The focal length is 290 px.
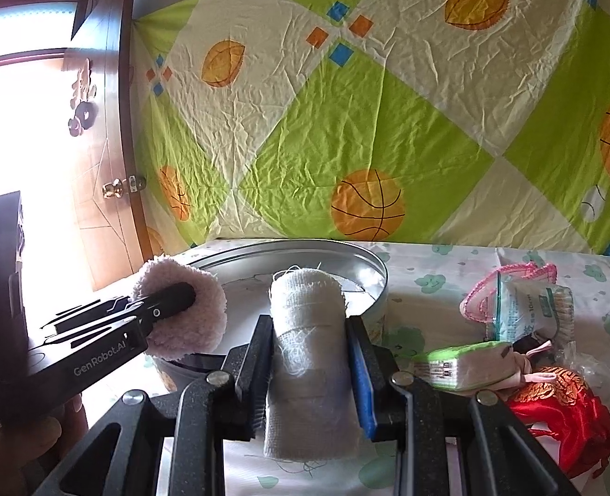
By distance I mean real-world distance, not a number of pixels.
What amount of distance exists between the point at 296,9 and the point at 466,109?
0.385m

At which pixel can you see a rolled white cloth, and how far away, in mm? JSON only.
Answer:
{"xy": [309, 348], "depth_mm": 95}

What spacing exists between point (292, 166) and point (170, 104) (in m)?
0.436

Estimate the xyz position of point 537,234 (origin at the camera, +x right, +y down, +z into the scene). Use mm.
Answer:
(421, -26, 393)

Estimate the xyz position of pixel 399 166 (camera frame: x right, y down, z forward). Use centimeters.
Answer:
(16.4, -14.2, 46.4)

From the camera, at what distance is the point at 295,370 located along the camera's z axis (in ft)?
0.301

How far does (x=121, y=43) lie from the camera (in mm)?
628

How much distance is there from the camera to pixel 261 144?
1.890 ft

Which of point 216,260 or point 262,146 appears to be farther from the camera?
point 262,146

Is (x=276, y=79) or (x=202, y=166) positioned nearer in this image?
(x=276, y=79)

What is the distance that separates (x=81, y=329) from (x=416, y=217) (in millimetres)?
510

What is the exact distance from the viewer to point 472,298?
213mm

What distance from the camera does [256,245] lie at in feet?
1.388

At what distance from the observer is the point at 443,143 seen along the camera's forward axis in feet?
1.357

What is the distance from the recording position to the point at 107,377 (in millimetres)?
225

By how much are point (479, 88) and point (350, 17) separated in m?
0.263

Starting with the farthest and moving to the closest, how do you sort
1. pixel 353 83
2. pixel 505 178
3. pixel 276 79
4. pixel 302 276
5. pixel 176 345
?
1. pixel 276 79
2. pixel 353 83
3. pixel 505 178
4. pixel 176 345
5. pixel 302 276

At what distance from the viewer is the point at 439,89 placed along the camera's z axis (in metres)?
0.382

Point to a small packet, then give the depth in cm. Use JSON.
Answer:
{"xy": [528, 311], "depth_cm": 14.9}
